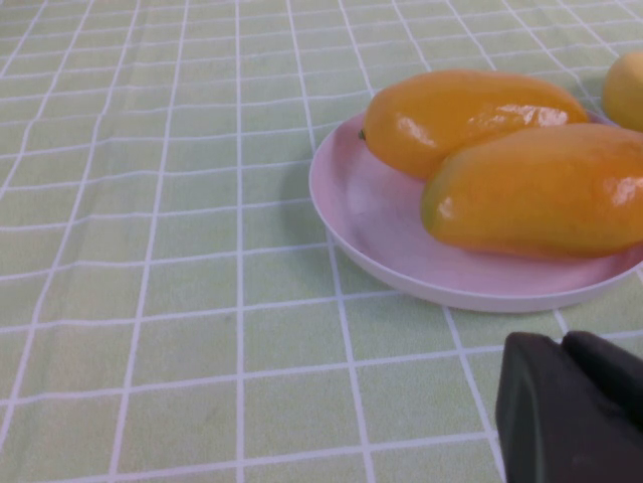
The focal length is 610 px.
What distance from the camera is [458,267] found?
0.30m

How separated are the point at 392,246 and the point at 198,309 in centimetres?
10.5

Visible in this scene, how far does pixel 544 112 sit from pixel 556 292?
0.10m

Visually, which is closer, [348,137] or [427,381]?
[427,381]

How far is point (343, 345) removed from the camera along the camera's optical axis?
0.903ft

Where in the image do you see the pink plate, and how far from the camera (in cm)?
(372,222), 33.5 cm

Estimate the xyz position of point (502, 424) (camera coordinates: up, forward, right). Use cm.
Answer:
(-3.1, 11.2, 3.4)

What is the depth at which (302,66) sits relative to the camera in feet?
1.59

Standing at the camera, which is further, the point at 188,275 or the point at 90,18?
the point at 90,18

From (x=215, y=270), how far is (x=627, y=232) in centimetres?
19.4

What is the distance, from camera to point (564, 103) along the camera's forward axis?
32.2cm

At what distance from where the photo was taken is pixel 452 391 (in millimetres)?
254

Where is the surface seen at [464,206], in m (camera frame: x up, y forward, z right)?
(0.021, 0.270, 0.065)

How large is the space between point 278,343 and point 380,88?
0.25m

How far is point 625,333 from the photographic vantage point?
0.884ft

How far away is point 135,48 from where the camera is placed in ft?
1.72

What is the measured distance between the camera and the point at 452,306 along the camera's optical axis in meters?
0.28

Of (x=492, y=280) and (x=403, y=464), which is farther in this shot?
(x=492, y=280)
